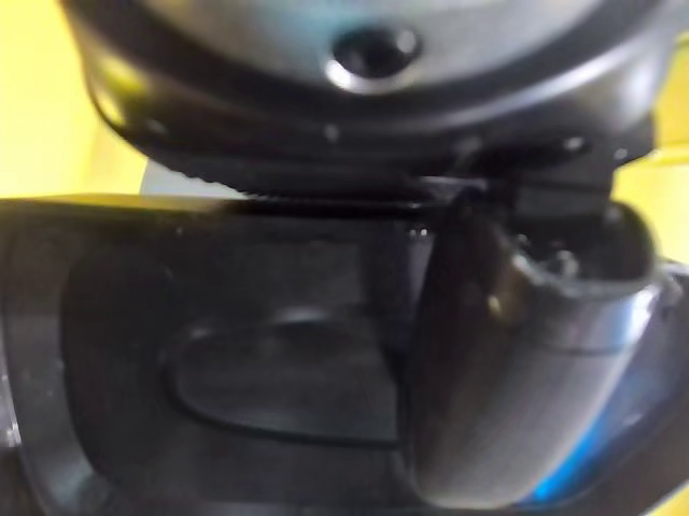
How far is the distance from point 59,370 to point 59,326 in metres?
0.01

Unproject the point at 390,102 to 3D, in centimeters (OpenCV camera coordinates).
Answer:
(0.3, -2.3, 4.1)

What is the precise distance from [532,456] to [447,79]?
5.9cm

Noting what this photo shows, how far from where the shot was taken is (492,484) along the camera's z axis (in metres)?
0.06

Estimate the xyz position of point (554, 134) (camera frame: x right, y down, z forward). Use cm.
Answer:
(2.5, -1.9, 4.3)

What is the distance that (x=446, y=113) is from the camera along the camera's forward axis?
0.04 meters

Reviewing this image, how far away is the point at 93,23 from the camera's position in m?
0.04

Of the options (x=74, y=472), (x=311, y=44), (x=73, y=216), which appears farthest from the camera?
(x=74, y=472)

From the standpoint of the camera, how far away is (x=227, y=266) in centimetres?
8.7

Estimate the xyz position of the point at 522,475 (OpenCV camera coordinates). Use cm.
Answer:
(2.8, 3.5, 6.0)

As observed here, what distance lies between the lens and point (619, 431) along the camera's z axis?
0.12 m

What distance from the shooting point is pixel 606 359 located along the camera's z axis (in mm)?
43

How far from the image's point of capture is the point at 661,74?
37mm

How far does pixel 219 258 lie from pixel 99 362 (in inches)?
2.08

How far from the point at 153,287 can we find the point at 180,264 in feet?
0.04

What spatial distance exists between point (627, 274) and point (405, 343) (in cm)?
5.9

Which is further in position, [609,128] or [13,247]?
[13,247]

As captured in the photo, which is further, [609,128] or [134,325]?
[134,325]

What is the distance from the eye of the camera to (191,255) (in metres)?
0.09

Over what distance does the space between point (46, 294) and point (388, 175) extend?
0.352ft

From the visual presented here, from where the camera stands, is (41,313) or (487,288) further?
(41,313)

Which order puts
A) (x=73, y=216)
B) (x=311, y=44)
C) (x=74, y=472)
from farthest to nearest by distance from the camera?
(x=74, y=472) > (x=73, y=216) > (x=311, y=44)

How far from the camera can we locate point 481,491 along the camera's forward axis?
0.07 metres
